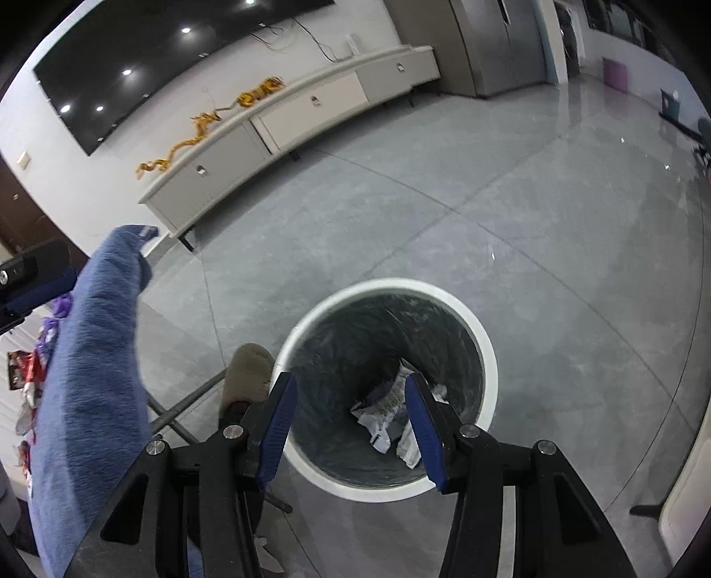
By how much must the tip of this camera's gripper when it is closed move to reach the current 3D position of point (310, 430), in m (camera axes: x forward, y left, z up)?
(0.181, 0.050, -0.111)

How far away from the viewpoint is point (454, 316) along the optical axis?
28.7cm

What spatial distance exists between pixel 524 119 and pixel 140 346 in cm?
212.6

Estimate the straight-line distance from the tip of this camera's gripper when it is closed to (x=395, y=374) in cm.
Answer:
33.2

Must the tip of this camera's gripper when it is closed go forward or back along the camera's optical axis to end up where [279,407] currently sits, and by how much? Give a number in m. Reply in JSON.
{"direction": "back", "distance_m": 0.034}

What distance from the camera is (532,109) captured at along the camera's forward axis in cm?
94.0

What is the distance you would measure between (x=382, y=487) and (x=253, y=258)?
894mm

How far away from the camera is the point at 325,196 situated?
0.990m

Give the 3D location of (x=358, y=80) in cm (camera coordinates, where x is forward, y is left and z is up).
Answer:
(104.7, -3.8, 118.9)

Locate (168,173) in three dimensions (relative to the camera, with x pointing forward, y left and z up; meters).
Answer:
(0.913, 0.820, 0.614)

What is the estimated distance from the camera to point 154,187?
2.997ft

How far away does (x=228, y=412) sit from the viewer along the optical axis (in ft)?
1.632

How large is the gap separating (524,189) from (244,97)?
130.7cm

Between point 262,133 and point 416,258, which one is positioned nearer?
point 416,258

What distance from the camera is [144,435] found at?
0.581 ft

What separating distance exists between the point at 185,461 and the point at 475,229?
757 millimetres

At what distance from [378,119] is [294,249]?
1057mm

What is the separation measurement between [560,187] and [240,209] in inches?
53.81

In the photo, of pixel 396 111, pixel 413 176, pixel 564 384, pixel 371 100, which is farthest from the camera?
pixel 396 111

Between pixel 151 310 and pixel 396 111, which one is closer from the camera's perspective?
pixel 151 310

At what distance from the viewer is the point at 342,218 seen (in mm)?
873

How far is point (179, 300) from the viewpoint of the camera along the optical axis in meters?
1.006

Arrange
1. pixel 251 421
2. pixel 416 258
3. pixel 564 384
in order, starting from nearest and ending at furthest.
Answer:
pixel 251 421
pixel 564 384
pixel 416 258

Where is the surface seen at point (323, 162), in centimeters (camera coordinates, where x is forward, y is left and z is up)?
(118.2, 13.2, 71.3)

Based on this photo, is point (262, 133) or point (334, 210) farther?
point (262, 133)

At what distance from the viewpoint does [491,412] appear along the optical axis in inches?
8.38

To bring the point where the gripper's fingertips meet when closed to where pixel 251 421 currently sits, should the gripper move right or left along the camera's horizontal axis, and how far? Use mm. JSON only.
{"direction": "left", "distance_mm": 36}
